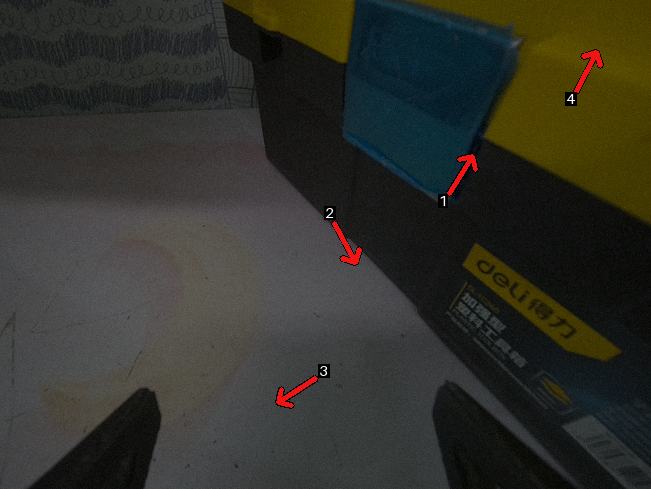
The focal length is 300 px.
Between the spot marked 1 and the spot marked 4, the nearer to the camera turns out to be the spot marked 4.
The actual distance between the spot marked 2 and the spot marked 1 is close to 5.2 inches.
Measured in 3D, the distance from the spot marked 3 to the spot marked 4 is 7.1 inches.
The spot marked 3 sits 6.7 inches from the camera.
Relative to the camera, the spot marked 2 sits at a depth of 9.1 inches.
